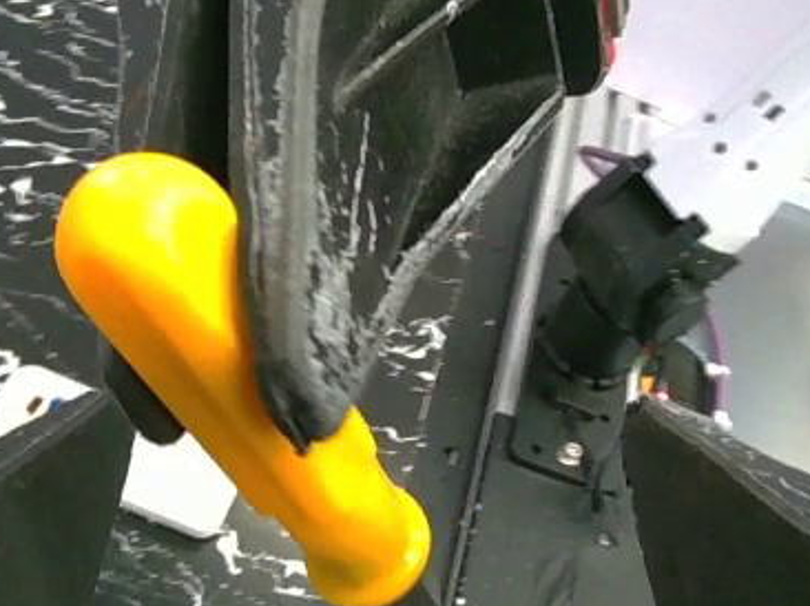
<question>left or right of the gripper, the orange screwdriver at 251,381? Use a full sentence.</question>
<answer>Relative to the end effector, the orange screwdriver at 251,381 falls on the left.</answer>
